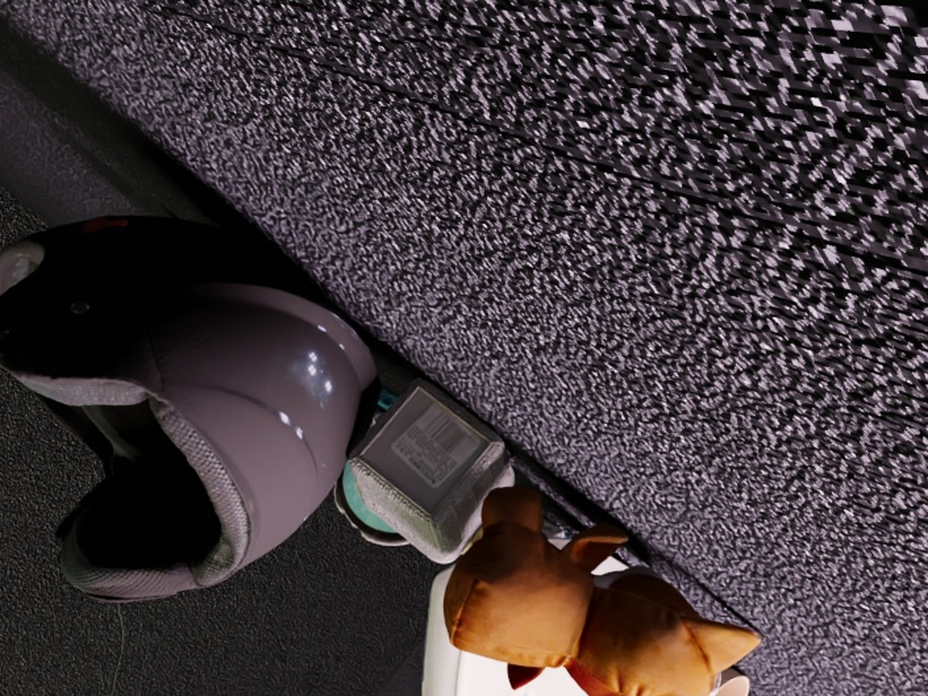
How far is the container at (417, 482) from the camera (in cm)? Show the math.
Opposite edges: (448, 397), (356, 524)
Actual size ≈ 11.0 cm
Size in the image = sqrt((448 - 356)^2 + (524 - 397)^2) = 157 px
Focal length ≈ 1210 px
Depth = focal length * actual size / size in the image = 1210 * 11.0 / 157 = 84.8 cm
